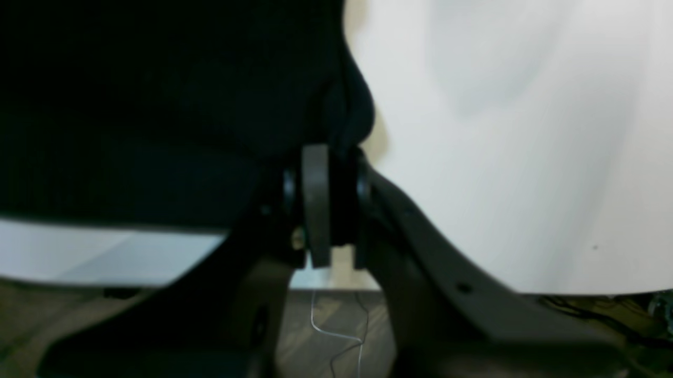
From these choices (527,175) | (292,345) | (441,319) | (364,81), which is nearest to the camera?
(441,319)

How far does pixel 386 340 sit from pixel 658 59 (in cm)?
114.7

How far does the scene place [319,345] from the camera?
102.2 centimetres

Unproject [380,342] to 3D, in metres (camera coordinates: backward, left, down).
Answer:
(-1.089, -0.166, 0.579)

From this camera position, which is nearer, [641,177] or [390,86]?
[390,86]

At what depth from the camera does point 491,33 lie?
123mm

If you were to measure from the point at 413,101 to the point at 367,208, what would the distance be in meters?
0.061

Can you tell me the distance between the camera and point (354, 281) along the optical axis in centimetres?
13.5

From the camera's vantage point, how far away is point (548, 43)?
13.1cm

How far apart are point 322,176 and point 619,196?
0.188m

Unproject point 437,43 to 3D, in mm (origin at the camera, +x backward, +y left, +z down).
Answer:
(-118, -41, -60)

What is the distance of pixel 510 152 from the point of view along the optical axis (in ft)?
0.463

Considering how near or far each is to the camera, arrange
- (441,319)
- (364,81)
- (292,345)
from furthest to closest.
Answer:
(292,345) → (364,81) → (441,319)

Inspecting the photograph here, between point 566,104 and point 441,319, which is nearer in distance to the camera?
point 441,319

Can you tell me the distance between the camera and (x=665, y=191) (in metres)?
0.179

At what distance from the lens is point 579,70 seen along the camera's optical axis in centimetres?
13.9

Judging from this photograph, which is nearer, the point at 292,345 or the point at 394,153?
the point at 394,153

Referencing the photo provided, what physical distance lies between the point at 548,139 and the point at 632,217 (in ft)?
0.305

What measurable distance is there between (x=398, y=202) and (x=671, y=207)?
0.225m

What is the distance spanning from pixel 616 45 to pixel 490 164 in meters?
0.088

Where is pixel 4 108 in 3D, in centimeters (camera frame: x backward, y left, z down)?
(-9.4, 11.1, -2.7)

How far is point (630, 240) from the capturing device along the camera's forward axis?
7.16 inches

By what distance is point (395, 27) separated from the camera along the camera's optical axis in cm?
11.2
